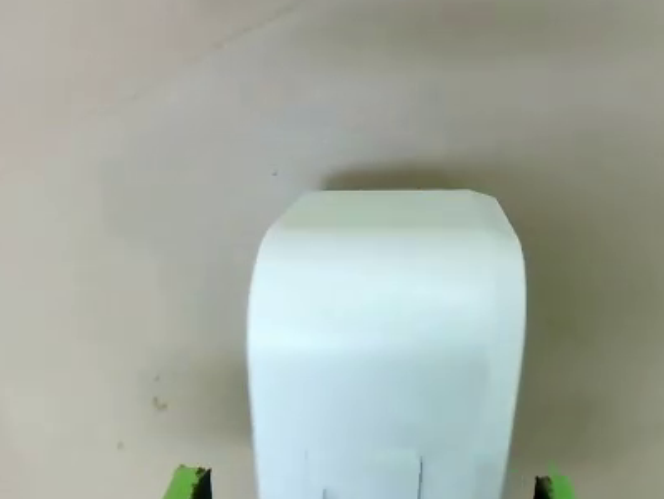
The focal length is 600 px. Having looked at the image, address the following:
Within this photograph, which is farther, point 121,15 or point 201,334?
point 201,334

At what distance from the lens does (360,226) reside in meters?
0.115

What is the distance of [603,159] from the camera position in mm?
154

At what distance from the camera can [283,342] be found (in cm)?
10.0

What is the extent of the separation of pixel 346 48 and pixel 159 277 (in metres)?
0.086

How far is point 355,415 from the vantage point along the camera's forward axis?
10.1 cm

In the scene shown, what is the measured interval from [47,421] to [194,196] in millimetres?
105

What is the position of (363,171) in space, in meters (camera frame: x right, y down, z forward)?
(0.008, -0.021, 0.162)

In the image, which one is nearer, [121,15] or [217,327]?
[121,15]

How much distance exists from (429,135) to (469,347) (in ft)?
0.251

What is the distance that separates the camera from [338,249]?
0.107 m

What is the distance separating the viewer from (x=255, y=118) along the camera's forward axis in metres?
0.160

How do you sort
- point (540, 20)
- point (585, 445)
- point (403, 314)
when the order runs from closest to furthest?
point (403, 314), point (540, 20), point (585, 445)

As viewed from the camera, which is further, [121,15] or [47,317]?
[47,317]

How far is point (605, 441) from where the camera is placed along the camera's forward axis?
0.581ft

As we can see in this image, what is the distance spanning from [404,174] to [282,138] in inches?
1.36

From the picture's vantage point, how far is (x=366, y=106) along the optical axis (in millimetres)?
157

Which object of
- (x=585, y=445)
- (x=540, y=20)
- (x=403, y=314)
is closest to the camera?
(x=403, y=314)

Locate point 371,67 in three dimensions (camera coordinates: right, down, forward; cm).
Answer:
(1.0, -4.8, 15.4)

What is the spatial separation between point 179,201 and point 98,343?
0.057 meters

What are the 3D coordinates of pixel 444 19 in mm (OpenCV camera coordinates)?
(29, -61, 149)

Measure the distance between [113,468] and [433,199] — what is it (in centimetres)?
15.1

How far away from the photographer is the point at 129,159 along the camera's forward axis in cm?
16.7
